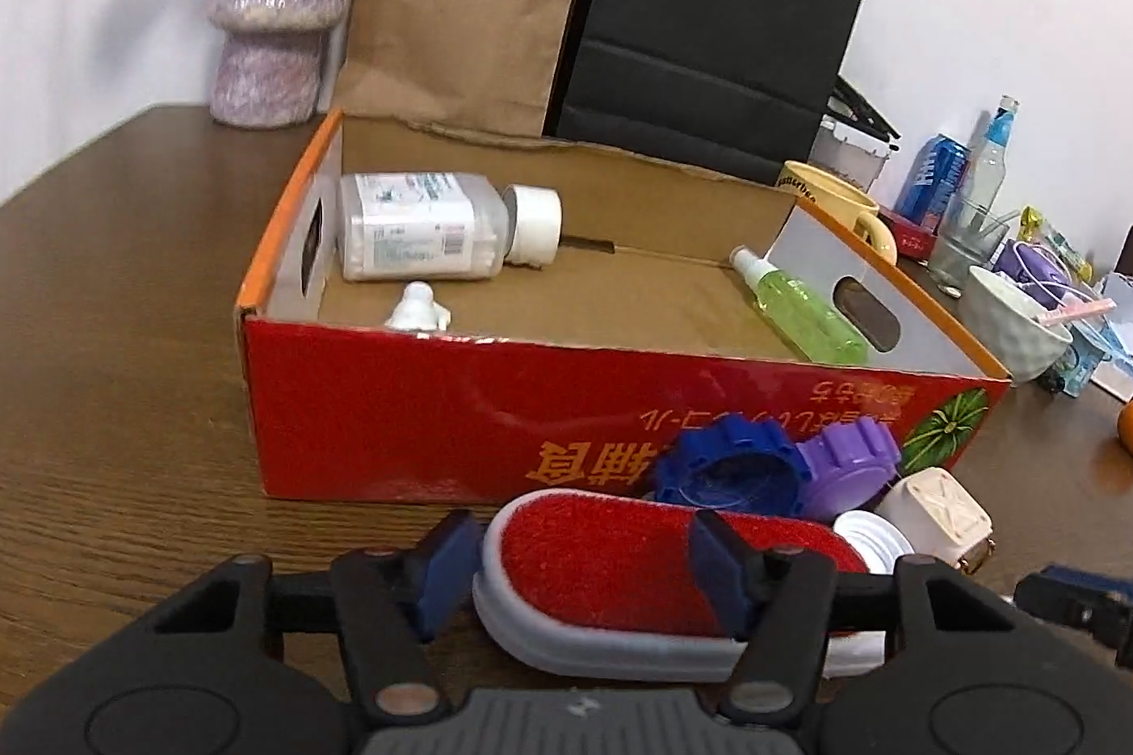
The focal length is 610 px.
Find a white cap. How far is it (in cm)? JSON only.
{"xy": [533, 209], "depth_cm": 32.2}
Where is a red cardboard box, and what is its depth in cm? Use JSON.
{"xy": [564, 373], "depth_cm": 16.6}
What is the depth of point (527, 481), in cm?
19.2
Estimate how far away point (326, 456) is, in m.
0.166
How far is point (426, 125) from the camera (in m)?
0.321
